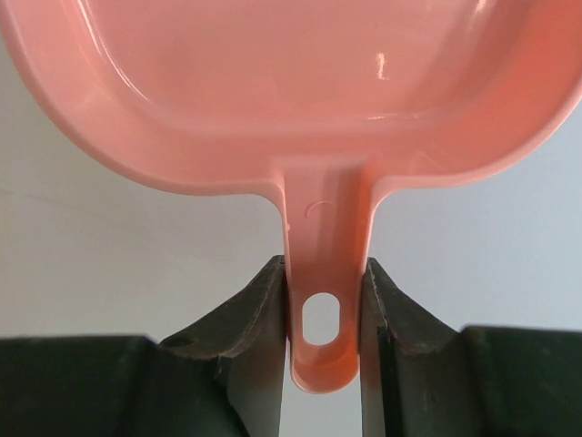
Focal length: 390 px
Q: distance between the spot at 97,46 and the spot at 45,216, in meters? Tell me briefly.
Answer: Just about 0.136 m.
Q: distance between the spot at 85,418 and the spot at 230,66, in meters? Tell me briefly.
Answer: Just about 0.103 m.
Q: distance between the spot at 348,310 and the spot at 255,167, in meters? Tell me briefly.
Answer: Just about 0.052 m.
If I'm looking through this camera, how far away is the spot at 85,418, in meters? Tell me briefly.
Answer: Roughly 0.032 m.
Under 0.3 m from the camera, the spot at 97,46? Answer yes or no.
Answer: Yes.
Tell me how far into the scene the spot at 255,167 sits, measured from the camera. Use meters. Answer in a sentence.
Answer: I'd estimate 0.107 m.
